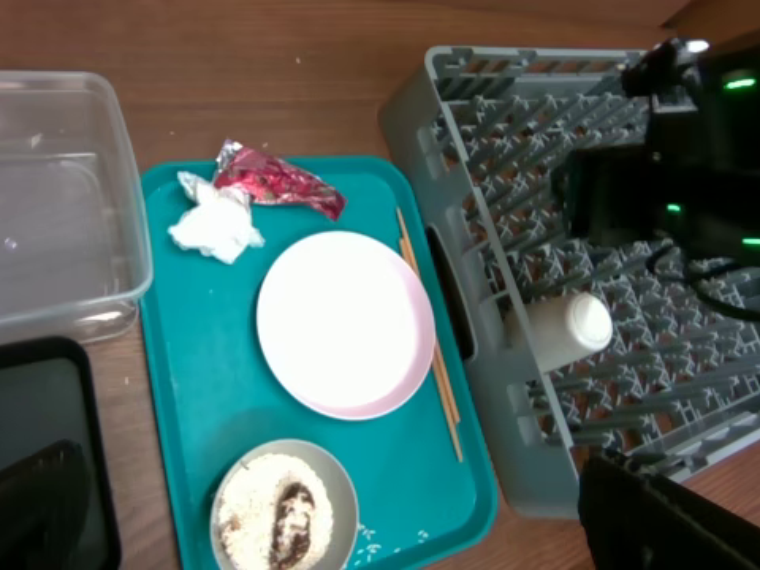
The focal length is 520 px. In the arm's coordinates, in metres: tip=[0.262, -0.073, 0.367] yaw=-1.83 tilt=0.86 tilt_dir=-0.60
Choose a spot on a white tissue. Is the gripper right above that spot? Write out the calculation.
White tissue: pixel (214, 230)
Spot straight below the gripper: (170, 464)
Error right in the picture ≈ 0.015 m
Error up in the picture ≈ 0.203 m
Picture right, in the arm's axes = (cos(yaw), sin(yaw)) = (cos(-1.83), sin(-1.83)) = (-0.256, -0.967)
Picture up, in the arm's axes = (-sin(yaw), cos(yaw)) = (0.967, -0.256)
Move = error right * picture right + error up * picture up = 0.015 * (-0.256, -0.967) + 0.203 * (0.967, -0.256) = (0.192, -0.066) m
Target = tip + move = (0.262, -0.073) + (0.192, -0.066) = (0.454, -0.139) m
Distance to move = sqrt(0.192^2 + (-0.066)^2) = 0.203 m
Lined up (within 0.02 m)? 0.203 >= 0.02, so no
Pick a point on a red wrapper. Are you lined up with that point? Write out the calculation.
Red wrapper: pixel (277, 182)
Spot straight below the gripper: (170, 464)
Error right in the picture ≈ 0.072 m
Error up in the picture ≈ 0.267 m
Picture right, in the arm's axes = (cos(yaw), sin(yaw)) = (cos(-1.83), sin(-1.83)) = (-0.256, -0.967)
Picture up, in the arm's axes = (-sin(yaw), cos(yaw)) = (0.967, -0.256)
Move = error right * picture right + error up * picture up = 0.072 * (-0.256, -0.967) + 0.267 * (0.967, -0.256) = (0.240, -0.138) m
Target = tip + move = (0.262, -0.073) + (0.240, -0.138) = (0.502, -0.211) m
Distance to move = sqrt(0.240^2 + (-0.138)^2) = 0.277 m
Lined up (within 0.02 m)? 0.277 >= 0.02, so no
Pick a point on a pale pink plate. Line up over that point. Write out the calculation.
Pale pink plate: pixel (344, 303)
Spot straight below the gripper: (170, 464)
Error right in the picture ≈ 0.153 m
Error up in the picture ≈ 0.157 m
Picture right, in the arm's axes = (cos(yaw), sin(yaw)) = (cos(-1.83), sin(-1.83)) = (-0.256, -0.967)
Picture up, in the arm's axes = (-sin(yaw), cos(yaw)) = (0.967, -0.256)
Move = error right * picture right + error up * picture up = 0.153 * (-0.256, -0.967) + 0.157 * (0.967, -0.256) = (0.113, -0.188) m
Target = tip + move = (0.262, -0.073) + (0.113, -0.188) = (0.375, -0.261) m
Distance to move = sqrt(0.113^2 + (-0.188)^2) = 0.219 m
Lined up before moving (within 0.02 m)? 0.219 >= 0.02, so no
